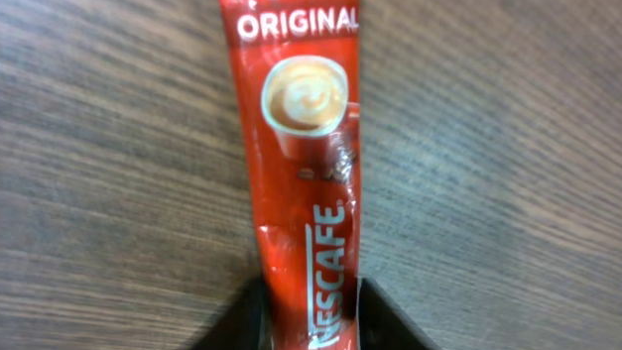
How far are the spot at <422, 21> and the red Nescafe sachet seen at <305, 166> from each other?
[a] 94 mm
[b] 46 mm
b
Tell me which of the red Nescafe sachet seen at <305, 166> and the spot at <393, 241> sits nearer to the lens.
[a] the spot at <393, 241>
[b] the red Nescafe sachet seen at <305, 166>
b
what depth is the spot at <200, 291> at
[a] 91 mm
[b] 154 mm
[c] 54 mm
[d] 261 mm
a
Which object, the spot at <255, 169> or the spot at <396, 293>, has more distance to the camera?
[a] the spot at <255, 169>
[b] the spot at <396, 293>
b
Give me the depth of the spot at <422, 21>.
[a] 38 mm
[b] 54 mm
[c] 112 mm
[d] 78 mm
d
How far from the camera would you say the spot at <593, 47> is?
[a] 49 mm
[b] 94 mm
b
